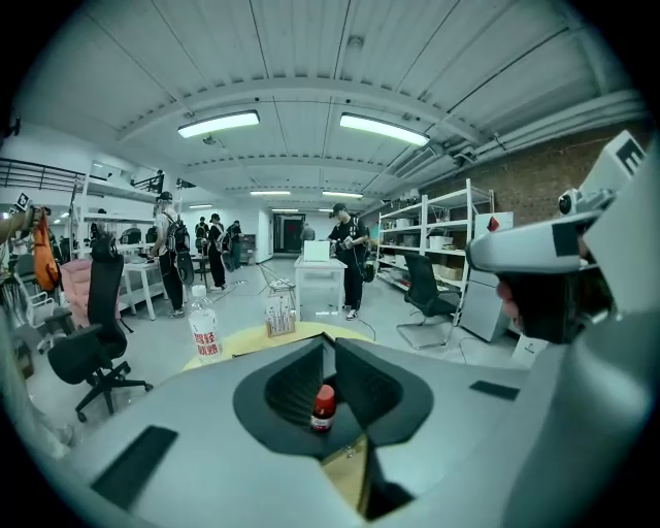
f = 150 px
1. Compare the depth of the spot at pixel (344, 167) and the bottle at (323, 406); which is closer to the camera?
bottle at (323, 406)
2. If I'm looking through this camera, how far away is the spot at pixel (355, 251) in cm? A rough figure will do.
211
3. How far into the scene is the spot at pixel (264, 138), counting from the camera in cm? A rough figure will do.
220
